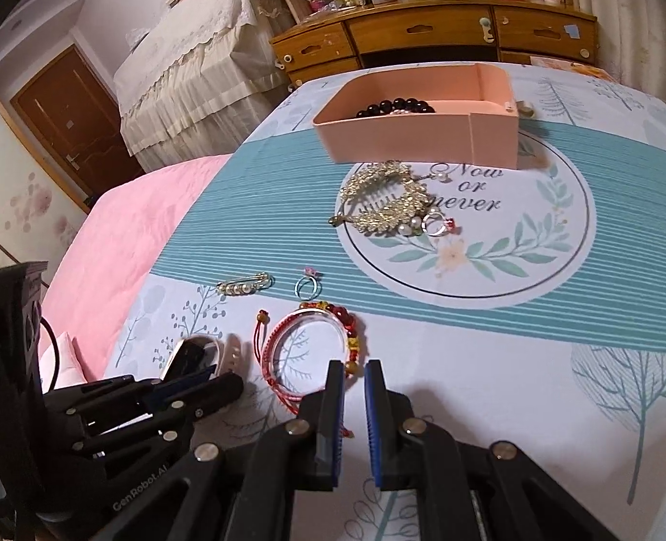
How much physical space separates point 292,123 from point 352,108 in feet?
0.40

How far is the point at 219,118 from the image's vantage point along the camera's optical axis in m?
1.26

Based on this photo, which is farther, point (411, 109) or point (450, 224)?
point (411, 109)

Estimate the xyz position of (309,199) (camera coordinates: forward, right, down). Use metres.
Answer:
(0.256, -0.021, -0.063)

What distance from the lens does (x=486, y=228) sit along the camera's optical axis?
0.17 meters

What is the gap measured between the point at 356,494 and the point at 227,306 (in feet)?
0.54

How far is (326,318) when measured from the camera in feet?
0.59

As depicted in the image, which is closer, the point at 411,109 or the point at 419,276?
the point at 419,276

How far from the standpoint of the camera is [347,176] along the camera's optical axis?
0.25 metres

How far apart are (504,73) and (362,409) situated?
0.31 meters

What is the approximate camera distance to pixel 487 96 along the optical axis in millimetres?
249

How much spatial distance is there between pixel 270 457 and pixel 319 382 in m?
0.10

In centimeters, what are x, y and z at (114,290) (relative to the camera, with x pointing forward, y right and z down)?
(61.8, -57.4, 4.0)

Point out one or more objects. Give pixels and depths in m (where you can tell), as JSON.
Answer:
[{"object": "pink bed", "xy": [126, 230], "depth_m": 0.796}, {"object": "red cord bracelet", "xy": [304, 346]}, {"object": "pink box", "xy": [415, 124], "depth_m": 0.201}, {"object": "gold hair comb", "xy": [381, 196], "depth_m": 0.223}, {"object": "wooden drawer chest", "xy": [424, 37]}, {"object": "pearl pin", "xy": [246, 285], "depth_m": 0.217}]

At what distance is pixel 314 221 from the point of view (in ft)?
0.77

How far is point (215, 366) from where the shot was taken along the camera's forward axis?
6.85 inches

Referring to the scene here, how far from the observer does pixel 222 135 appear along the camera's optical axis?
135.8cm

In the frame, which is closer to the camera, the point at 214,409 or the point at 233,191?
the point at 214,409
